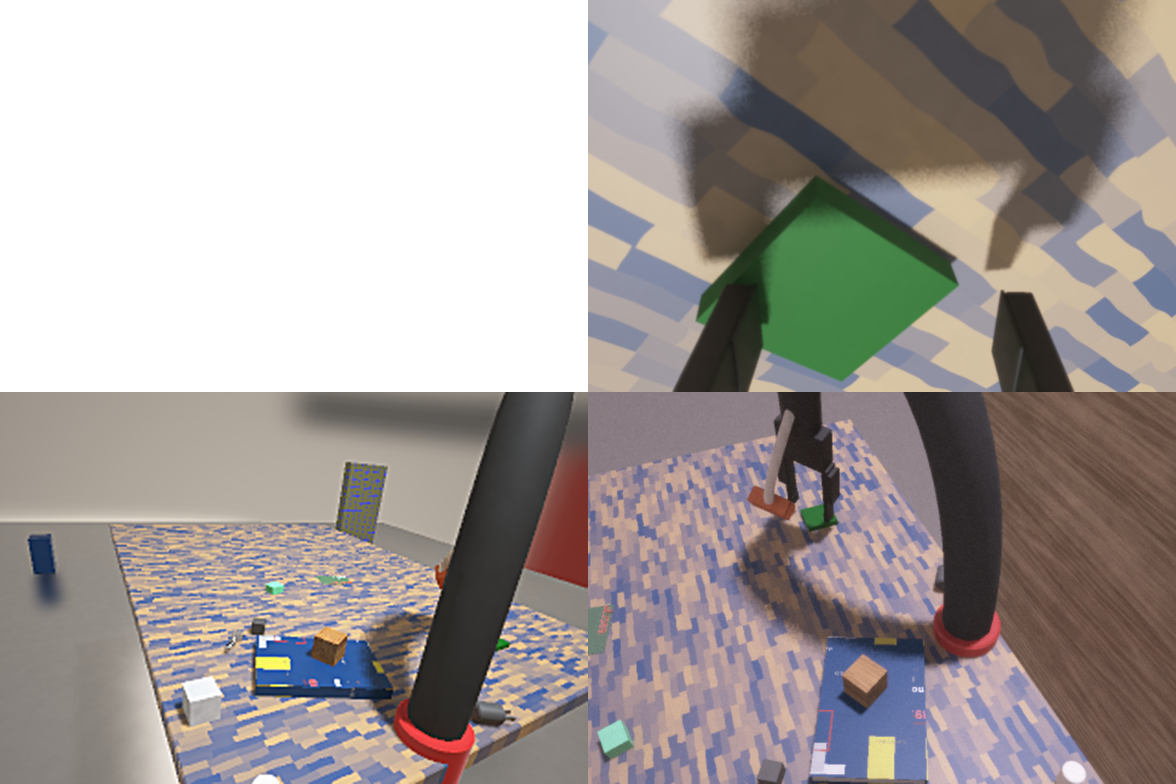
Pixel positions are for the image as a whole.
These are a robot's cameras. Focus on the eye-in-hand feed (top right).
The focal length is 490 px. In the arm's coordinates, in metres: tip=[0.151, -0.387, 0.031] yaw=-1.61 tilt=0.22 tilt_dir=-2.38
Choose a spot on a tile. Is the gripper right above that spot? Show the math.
Tile: at (834, 281)
Where the gripper would land: (874, 291)
Gap right in the image ≈ -0.010 m
Gap up in the image ≈ 0.005 m
Image right, in the arm's axes = (cos(yaw), sin(yaw)) = (cos(-1.61), sin(-1.61)) = (-0.039, -0.999)
Image up, in the arm's axes = (-sin(yaw), cos(yaw)) = (0.999, -0.039)
Move = gap right × image right + gap up × image up = -0.010 × (-0.039, -0.999) + 0.005 × (0.999, -0.039) = (0.005, 0.010) m
Goal = tip + move = (0.151, -0.387) + (0.005, 0.010) = (0.156, -0.377) m
Distance to move = √(0.005² + 0.010²) = 0.011 m
Lined up (within 0.02 m)? 0.011 < 0.02, so yes
